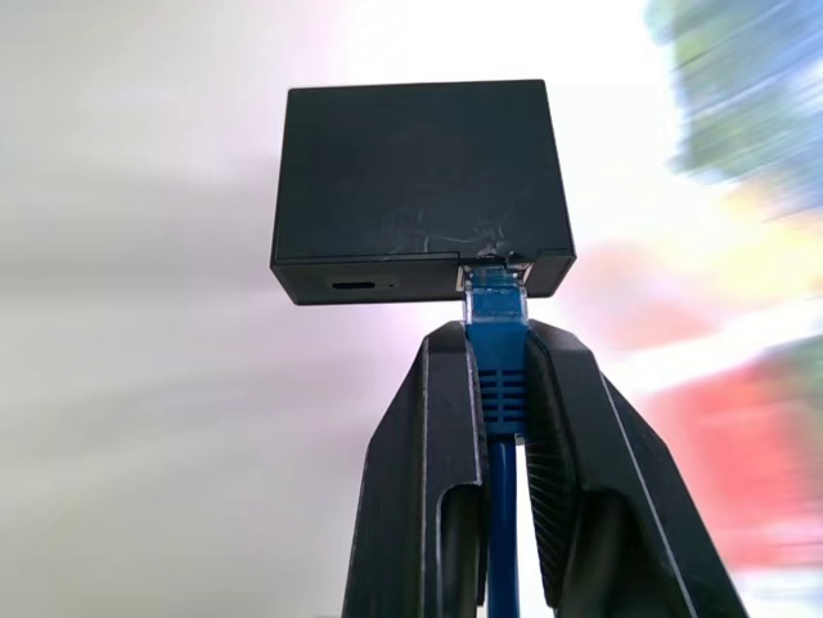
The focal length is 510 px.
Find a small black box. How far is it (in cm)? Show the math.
Location: (423, 191)
Endpoints: (278, 197), (562, 187)
Span in the image = √((562 − 278)² + (197 − 187)²) = 284 px
True span ≈ 5.6 cm
Depth = focal length × true span ÷ span in the image = 510 × 5.6 ÷ 284 = 10.1 cm
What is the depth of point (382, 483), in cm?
6.2
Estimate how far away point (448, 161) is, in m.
0.102
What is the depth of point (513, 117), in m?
0.106
